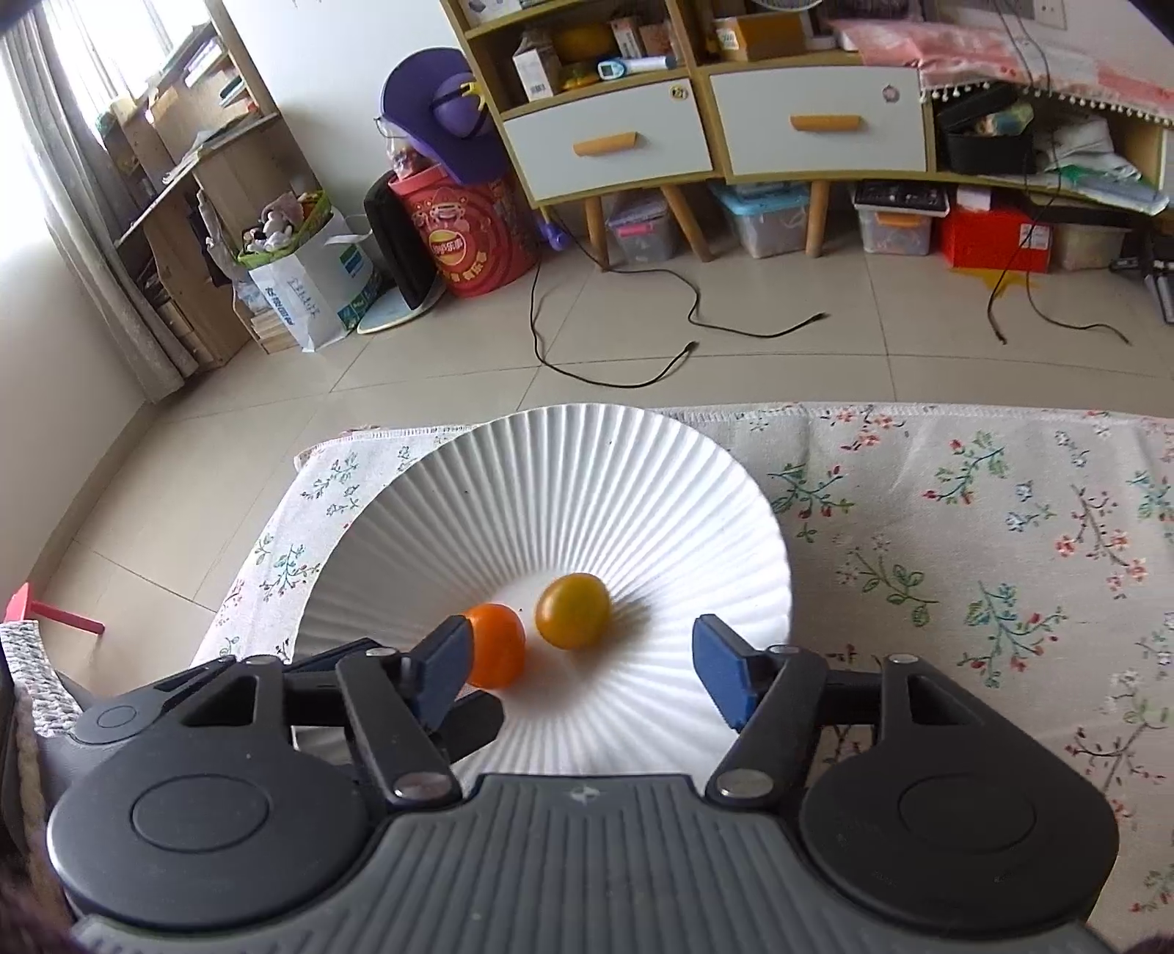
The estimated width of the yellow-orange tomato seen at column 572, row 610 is 3 cm.
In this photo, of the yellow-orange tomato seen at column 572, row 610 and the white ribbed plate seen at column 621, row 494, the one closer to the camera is the yellow-orange tomato.
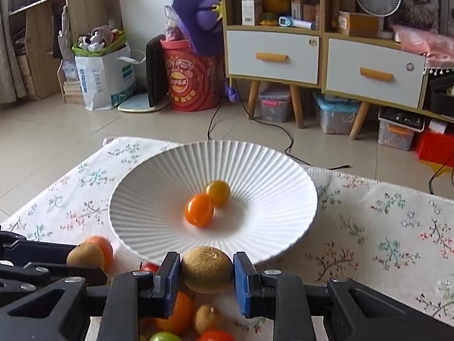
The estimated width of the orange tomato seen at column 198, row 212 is 3 cm.
